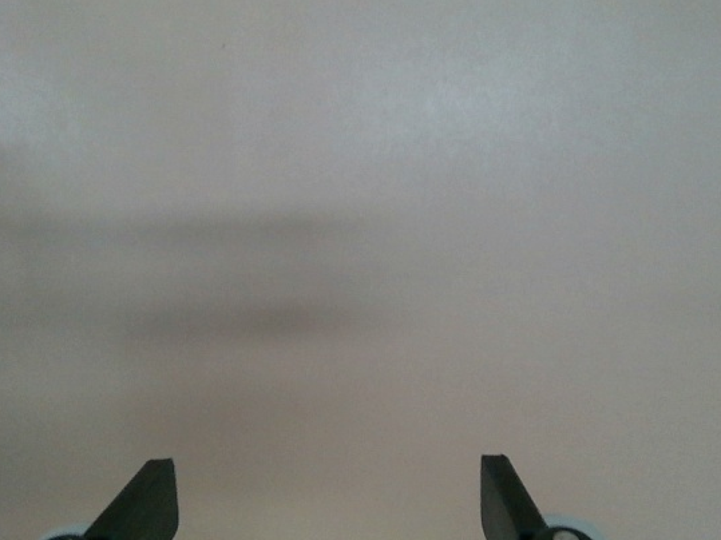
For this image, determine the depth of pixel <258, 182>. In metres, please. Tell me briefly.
Pixel <258, 182> is at a depth of 0.540 m.
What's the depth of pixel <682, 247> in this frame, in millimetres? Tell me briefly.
From the lens, pixel <682, 247> is about 549 mm away.
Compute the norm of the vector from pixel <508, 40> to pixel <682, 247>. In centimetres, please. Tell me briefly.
The actual distance between pixel <508, 40> and pixel <682, 247> is close to 28.7 cm.
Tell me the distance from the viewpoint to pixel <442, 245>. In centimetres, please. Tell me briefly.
From the lens, pixel <442, 245> is about 55.2 cm away.
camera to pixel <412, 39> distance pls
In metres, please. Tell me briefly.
In camera coordinates, pixel <412, 39> has a depth of 0.505 m.
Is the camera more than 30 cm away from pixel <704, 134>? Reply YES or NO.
YES
